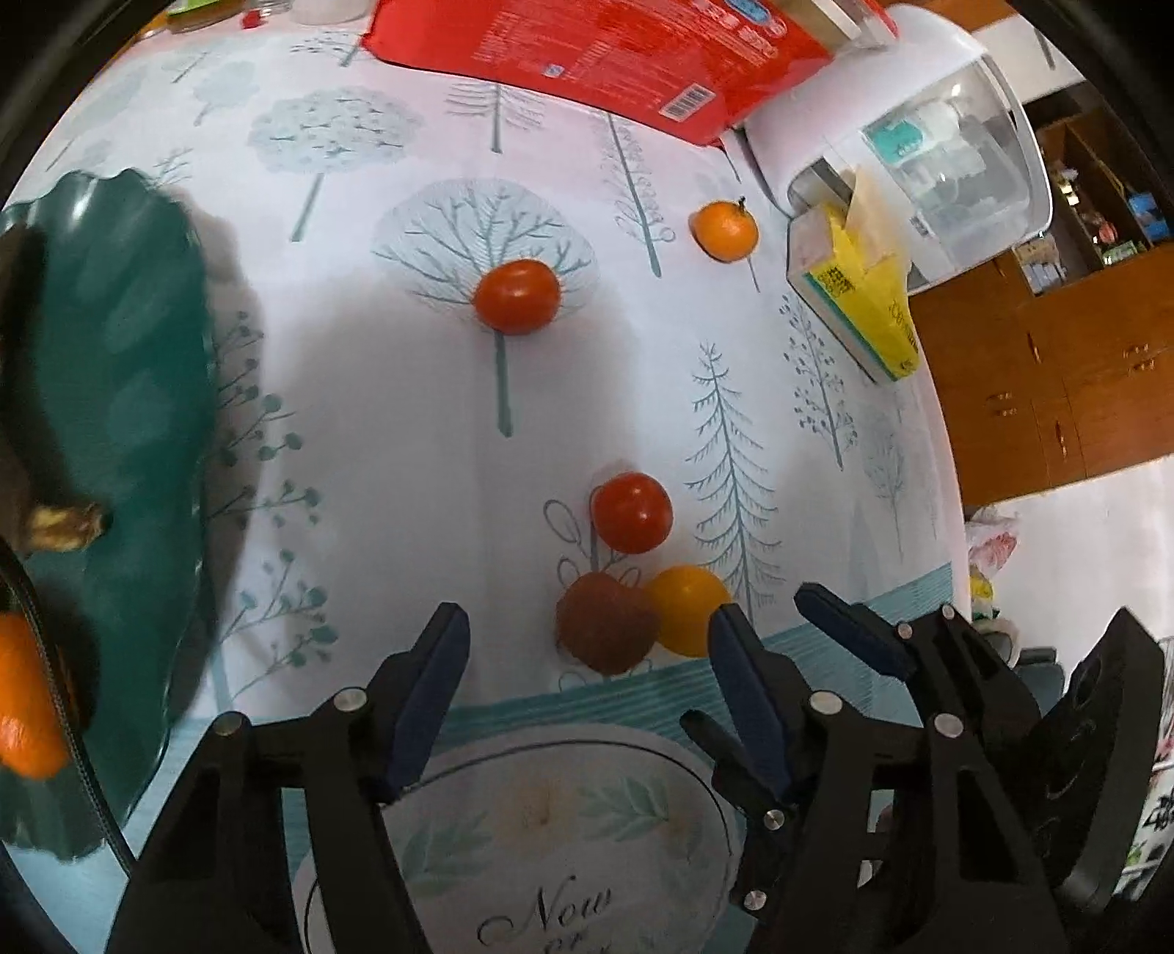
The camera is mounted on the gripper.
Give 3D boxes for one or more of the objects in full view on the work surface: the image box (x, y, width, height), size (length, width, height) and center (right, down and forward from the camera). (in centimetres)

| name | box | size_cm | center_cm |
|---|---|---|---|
| brown round fruit | [555, 572, 105, 104] | [2.9, 2.5, 2.8] | [0.2, 4.6, 13.6] |
| red cherry tomato | [473, 259, 88, 76] | [2.7, 2.1, 2.5] | [-2.6, -6.2, 15.1] |
| red cherry tomato | [591, 472, 82, 82] | [2.6, 2.2, 2.4] | [1.2, 1.3, 15.4] |

